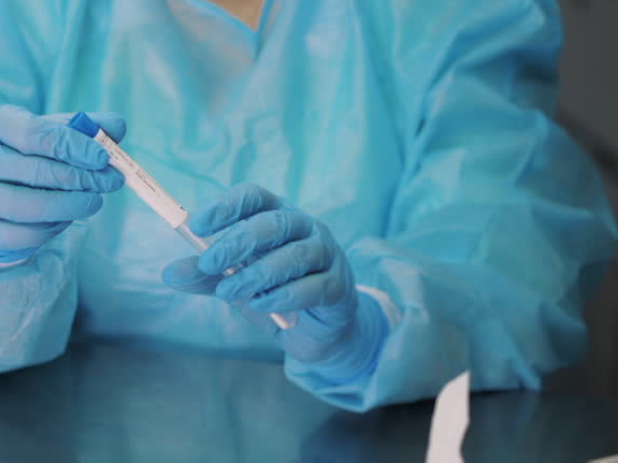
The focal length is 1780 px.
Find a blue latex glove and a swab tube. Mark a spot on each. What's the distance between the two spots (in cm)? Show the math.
Blue latex glove: at (284, 280), depth ≈ 101.9 cm
Swab tube: at (156, 196), depth ≈ 98.6 cm
Difference across the image ≈ 8.7 cm
Depth difference = 101.9 − 98.6 = 3.3 cm
Total distance = √(difference across the image² + depth difference²) = √(8.7² + 3.3²) = 9.3 cm
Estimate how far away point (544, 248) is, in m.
1.200
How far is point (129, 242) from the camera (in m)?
1.190
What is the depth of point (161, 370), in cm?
111.5
